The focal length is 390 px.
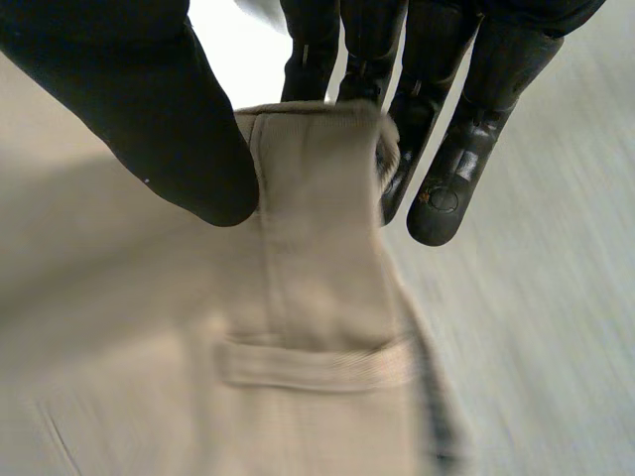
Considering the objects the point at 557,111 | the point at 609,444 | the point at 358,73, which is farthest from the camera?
the point at 557,111

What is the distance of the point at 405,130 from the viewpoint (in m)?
0.131

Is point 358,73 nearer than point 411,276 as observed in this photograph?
Yes

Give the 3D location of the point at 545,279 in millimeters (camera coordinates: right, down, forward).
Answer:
(329, 63, 553)

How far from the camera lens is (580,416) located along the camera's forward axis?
50.5 centimetres

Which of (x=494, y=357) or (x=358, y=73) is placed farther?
(x=494, y=357)

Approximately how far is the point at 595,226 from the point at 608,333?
0.469ft

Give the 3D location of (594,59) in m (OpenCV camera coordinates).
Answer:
(0.410, -0.256, 0.566)

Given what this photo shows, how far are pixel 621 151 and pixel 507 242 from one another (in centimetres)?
19.0

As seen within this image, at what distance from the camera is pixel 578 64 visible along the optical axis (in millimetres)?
576

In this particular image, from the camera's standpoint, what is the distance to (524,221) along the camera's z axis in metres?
0.581

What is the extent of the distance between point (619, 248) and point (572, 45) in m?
0.313

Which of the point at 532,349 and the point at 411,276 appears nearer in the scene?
the point at 532,349

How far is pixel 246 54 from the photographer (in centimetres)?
52.2

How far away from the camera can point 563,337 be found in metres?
0.530

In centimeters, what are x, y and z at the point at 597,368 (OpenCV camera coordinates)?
(37.0, 17.4, 50.5)

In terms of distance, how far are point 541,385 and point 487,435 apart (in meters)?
0.106

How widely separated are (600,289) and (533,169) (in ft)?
0.632

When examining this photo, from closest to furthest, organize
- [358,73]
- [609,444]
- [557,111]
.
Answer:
[358,73] < [609,444] < [557,111]

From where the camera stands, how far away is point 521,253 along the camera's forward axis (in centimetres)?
57.5

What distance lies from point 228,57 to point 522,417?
0.620 meters

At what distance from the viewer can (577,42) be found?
1.909 feet

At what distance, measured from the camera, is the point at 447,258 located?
632 millimetres
